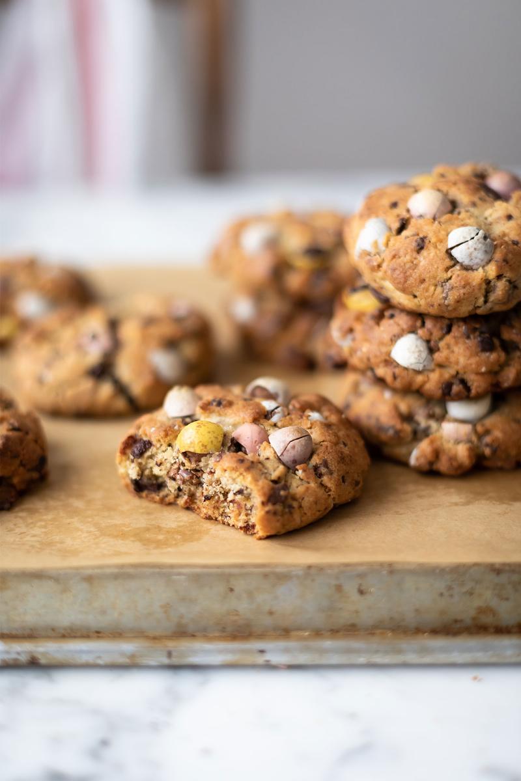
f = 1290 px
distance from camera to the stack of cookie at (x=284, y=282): 60.2 cm
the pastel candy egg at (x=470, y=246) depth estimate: 46.0 cm
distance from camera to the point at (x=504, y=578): 44.1 cm
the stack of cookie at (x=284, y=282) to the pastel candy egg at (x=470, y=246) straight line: 15.6 cm
